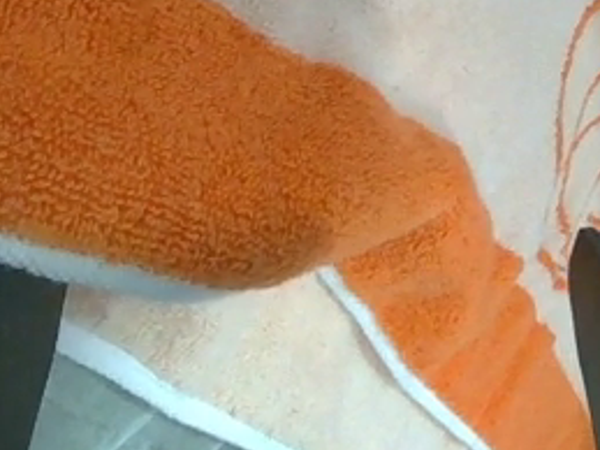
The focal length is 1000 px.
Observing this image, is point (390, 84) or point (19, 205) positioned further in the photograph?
point (390, 84)

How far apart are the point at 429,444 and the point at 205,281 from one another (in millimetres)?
203

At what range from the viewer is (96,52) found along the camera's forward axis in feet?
0.457

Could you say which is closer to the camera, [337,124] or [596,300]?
[596,300]

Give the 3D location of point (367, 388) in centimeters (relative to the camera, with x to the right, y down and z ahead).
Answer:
(1.9, 4.5, 28.7)

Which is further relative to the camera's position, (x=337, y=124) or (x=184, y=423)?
(x=184, y=423)

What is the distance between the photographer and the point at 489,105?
0.832 ft

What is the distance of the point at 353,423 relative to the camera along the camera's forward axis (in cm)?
28.8

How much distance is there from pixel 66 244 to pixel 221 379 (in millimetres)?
90

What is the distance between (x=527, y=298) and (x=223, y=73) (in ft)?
0.689

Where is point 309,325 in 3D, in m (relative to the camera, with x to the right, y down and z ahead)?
(0.003, 0.024, 0.244)

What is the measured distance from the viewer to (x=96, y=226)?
0.462ft

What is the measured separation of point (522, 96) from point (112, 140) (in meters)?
0.154

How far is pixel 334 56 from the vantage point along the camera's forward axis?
0.607 feet

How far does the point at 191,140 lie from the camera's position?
155 mm

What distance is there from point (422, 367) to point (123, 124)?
0.173 meters

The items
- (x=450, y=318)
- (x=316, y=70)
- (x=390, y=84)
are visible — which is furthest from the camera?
(x=450, y=318)

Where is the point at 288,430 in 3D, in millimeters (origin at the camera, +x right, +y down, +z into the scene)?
(-2, 51, 257)

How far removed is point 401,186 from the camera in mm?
200

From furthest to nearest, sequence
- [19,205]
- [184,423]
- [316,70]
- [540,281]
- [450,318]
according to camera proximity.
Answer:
[540,281] → [450,318] → [184,423] → [316,70] → [19,205]

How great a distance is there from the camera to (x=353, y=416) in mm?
287

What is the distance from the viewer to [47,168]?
13.3 cm

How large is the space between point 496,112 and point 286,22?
10.4 centimetres
